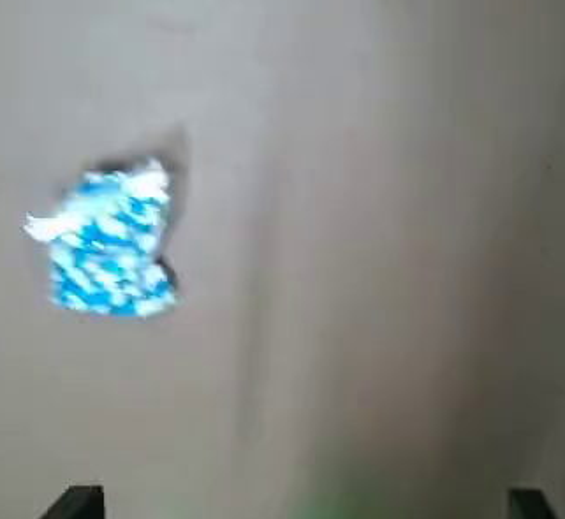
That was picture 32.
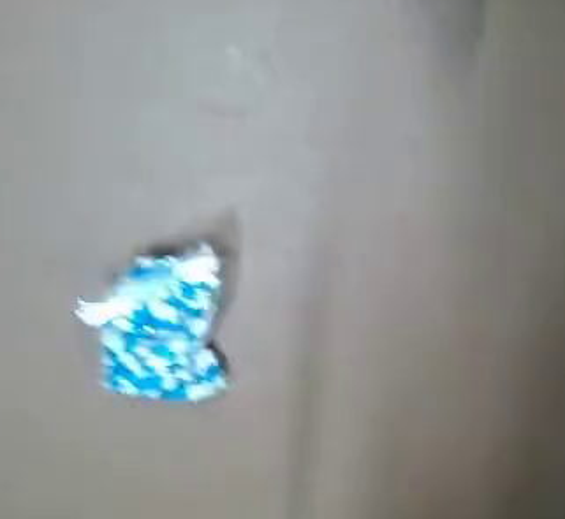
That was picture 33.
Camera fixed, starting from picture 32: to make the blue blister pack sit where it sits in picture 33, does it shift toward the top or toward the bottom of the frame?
Toward the bottom
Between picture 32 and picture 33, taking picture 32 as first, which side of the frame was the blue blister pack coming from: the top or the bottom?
The top
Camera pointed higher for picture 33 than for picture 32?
Yes
